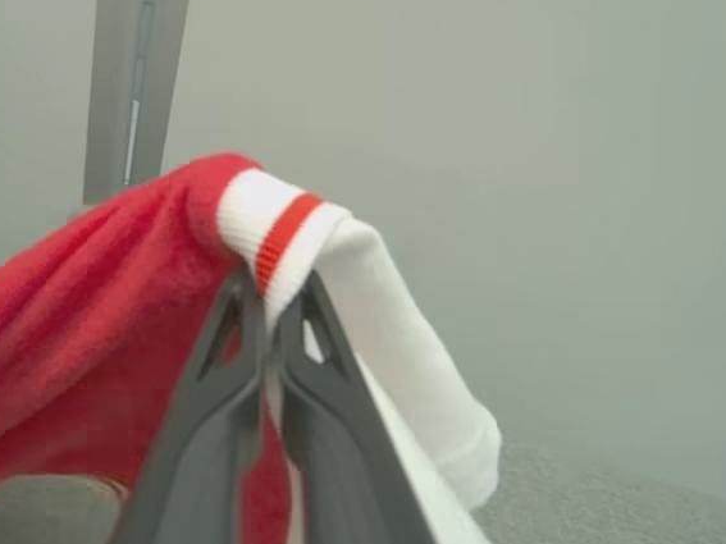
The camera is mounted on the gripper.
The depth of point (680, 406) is 69.7 centimeters.
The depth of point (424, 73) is 52.7 centimeters.
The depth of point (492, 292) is 63.9 centimeters.
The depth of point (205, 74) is 53.4 centimeters.
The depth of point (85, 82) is 52.9 centimeters.
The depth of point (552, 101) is 53.6 centimeters.
